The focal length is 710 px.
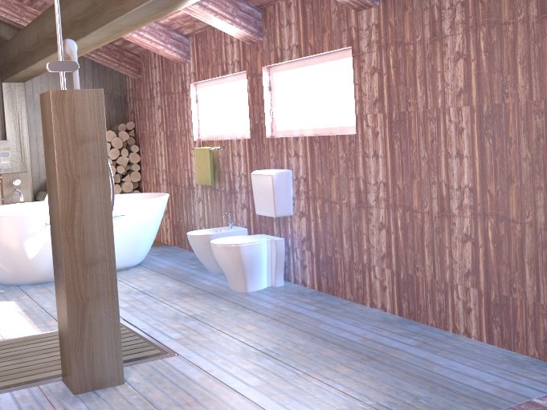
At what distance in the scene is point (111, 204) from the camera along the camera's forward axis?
3.50 meters

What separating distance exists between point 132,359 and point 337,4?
2651 mm

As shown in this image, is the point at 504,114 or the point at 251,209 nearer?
the point at 504,114

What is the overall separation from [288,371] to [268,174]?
216 centimetres

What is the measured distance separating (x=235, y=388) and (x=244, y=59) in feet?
11.0

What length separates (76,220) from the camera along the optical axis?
11.2 feet

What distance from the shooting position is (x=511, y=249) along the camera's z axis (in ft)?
12.2

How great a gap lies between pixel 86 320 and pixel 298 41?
275 cm

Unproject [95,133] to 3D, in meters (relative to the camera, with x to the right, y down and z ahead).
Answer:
(-0.87, -0.35, 3.43)

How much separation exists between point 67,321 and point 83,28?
98.4 inches

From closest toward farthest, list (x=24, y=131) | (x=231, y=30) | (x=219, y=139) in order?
(x=231, y=30)
(x=219, y=139)
(x=24, y=131)

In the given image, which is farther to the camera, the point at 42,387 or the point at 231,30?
the point at 231,30

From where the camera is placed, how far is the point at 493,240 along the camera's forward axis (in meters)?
3.80

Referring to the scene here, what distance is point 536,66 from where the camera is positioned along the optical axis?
3.44 meters

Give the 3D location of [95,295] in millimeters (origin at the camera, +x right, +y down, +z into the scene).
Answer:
(-871, 444, 3489)

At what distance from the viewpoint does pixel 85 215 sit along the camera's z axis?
344 centimetres

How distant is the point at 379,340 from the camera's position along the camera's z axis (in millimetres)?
4085

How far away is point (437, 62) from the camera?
13.2ft

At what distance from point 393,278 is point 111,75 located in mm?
5637

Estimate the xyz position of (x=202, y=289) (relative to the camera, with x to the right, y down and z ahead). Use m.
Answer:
(-0.57, 0.67, 5.67)

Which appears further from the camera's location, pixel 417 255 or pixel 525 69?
pixel 417 255

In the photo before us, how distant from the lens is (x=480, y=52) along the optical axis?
373cm

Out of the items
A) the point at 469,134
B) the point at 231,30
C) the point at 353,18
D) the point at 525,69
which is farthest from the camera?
the point at 231,30
